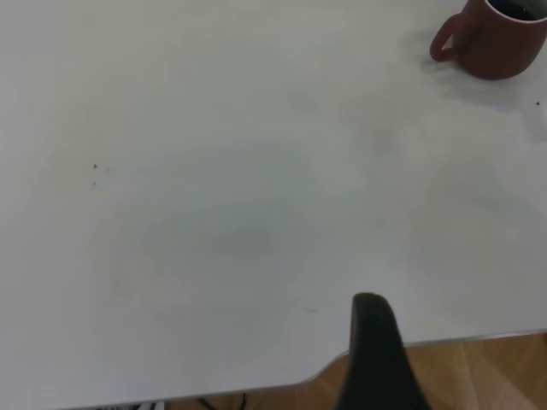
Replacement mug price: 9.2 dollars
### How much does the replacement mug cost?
9.2 dollars

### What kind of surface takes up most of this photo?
It is a plain white tabletop with a few small dark marks on it.

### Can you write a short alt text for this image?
A dark red mug sits near the corner of a mostly empty white table, with a dark gripper finger at the bottom edge.

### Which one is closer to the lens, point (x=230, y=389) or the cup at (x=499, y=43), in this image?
point (x=230, y=389)

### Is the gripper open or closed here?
Only one dark finger-like part is in view, so it isn't possible to tell whether the gripper is open or closed.

